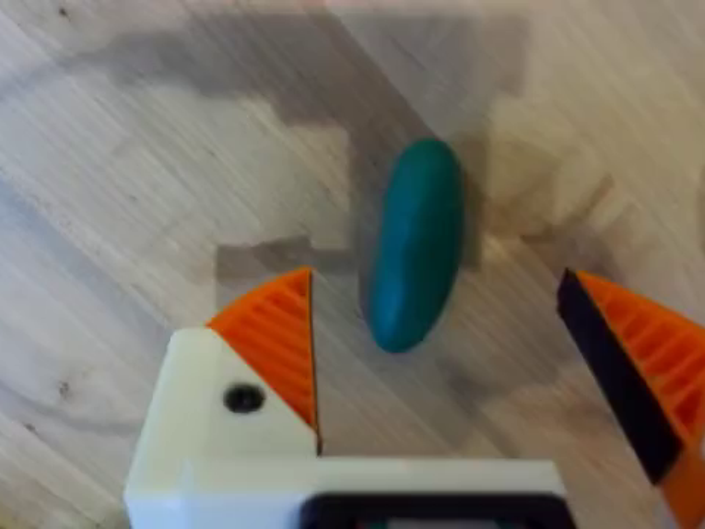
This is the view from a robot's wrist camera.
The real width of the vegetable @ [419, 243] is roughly 0.033 m.
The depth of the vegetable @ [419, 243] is 0.205 m.
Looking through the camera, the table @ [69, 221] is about 0.225 m away.
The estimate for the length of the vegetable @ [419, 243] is 0.087 m.
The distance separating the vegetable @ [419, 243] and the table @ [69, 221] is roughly 0.145 m.
